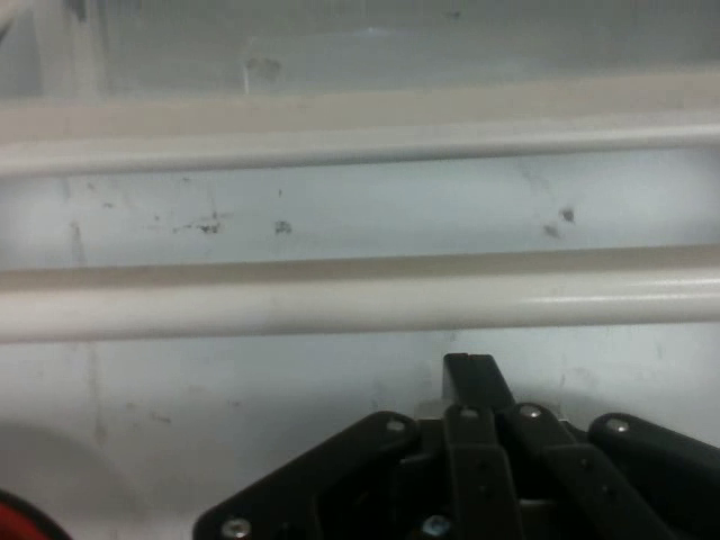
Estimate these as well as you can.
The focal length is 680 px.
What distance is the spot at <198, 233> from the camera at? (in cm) 31.5 centimetres
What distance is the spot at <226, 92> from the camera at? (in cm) 34.9 centimetres
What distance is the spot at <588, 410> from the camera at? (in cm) 27.8 centimetres
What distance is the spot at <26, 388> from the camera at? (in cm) 30.2 centimetres
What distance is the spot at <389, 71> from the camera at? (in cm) 34.4 centimetres
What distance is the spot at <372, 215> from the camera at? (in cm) 31.1 centimetres
